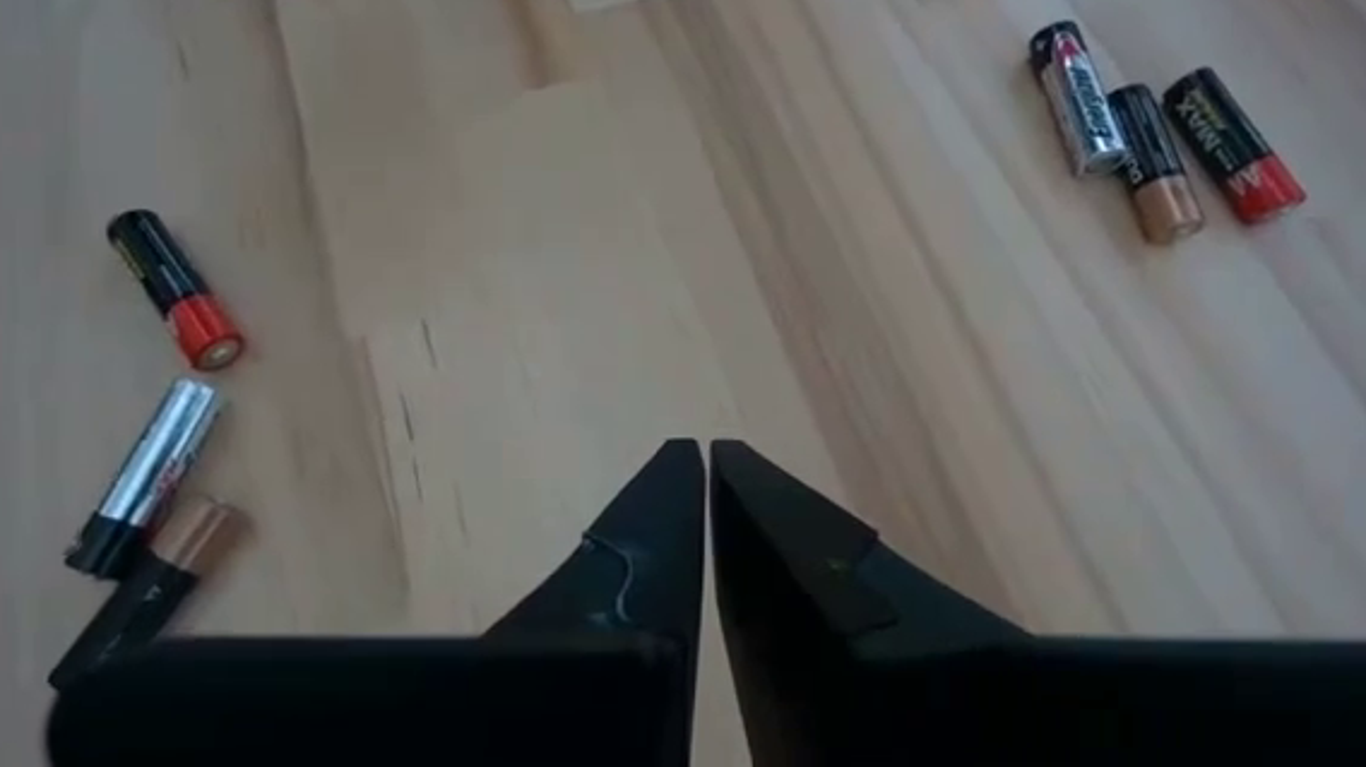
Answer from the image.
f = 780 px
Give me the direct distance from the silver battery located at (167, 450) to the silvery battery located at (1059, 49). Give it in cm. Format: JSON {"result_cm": 27.5}
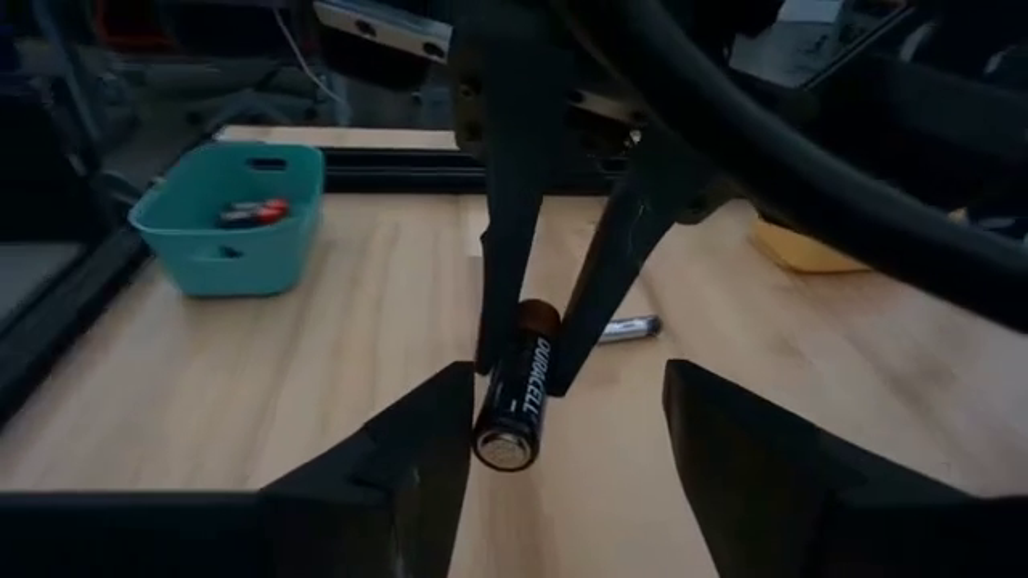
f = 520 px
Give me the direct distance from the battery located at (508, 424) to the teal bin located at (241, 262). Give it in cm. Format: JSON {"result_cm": 31.6}
